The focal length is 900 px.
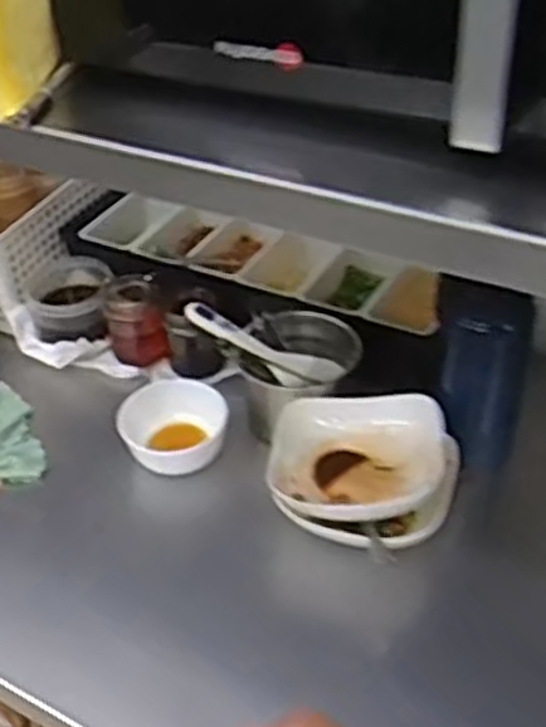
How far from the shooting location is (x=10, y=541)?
2.764 feet

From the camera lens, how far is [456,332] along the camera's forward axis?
0.783 m

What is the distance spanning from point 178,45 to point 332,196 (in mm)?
272

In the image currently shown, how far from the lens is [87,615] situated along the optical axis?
2.600ft

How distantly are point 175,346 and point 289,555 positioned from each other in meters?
0.271

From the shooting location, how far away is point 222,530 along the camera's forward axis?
2.833 feet

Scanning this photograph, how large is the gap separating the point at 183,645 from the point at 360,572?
17.6 cm

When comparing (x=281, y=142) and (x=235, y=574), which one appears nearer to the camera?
(x=281, y=142)

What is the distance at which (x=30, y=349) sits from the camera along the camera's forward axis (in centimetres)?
102.0

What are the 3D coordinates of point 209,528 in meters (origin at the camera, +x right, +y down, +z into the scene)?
(-0.062, 0.161, 0.865)

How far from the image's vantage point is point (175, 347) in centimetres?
98.4

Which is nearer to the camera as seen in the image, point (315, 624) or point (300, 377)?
point (315, 624)

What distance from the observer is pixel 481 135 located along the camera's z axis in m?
0.511

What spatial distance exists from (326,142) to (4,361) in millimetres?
609

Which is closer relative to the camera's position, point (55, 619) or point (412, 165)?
point (412, 165)

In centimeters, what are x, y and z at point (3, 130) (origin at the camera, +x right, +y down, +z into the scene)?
(-19.2, -16.6, 64.2)

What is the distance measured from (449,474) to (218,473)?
0.234 m

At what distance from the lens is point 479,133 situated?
51.1 centimetres

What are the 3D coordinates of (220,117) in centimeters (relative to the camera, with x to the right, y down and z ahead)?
(-3.7, -17.1, 64.1)

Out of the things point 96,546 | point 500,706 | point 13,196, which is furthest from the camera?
point 13,196

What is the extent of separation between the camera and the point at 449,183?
1.837 feet

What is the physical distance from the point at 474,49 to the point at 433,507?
429mm

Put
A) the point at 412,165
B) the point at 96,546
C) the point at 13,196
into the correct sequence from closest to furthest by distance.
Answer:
the point at 412,165
the point at 96,546
the point at 13,196
